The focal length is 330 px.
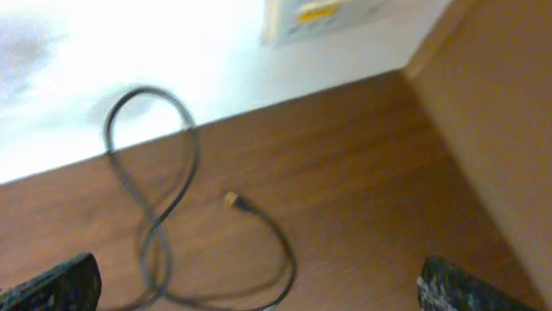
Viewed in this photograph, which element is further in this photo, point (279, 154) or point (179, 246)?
point (279, 154)

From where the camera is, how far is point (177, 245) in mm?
372

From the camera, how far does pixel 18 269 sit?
34.1cm

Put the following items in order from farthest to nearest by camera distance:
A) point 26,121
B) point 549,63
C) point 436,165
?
1. point 436,165
2. point 549,63
3. point 26,121

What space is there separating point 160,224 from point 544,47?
44.6 centimetres

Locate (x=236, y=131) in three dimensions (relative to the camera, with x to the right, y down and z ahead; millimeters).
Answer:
(-52, -32, 435)

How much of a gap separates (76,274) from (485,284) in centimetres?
9.7

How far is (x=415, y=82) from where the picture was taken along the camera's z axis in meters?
0.50

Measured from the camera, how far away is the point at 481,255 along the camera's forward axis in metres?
0.41

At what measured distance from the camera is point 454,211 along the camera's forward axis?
1.411 feet

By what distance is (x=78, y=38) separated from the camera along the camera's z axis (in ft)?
0.82

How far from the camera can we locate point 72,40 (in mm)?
249

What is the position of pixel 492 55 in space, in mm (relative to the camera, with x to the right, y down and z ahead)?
(254, -118, 396)

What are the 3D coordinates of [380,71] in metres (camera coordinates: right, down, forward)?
(0.154, -0.124, 0.494)

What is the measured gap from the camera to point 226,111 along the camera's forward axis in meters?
0.43

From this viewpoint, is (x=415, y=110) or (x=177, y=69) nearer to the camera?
(x=177, y=69)

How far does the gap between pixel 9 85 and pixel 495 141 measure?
524 mm

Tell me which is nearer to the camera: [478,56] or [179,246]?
[179,246]

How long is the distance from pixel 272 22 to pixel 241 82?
91 millimetres

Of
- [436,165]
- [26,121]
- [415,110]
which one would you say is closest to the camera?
[26,121]

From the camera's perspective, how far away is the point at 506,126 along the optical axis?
1.328ft

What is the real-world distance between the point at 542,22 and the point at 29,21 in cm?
45.3

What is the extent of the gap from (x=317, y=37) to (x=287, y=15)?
0.193ft
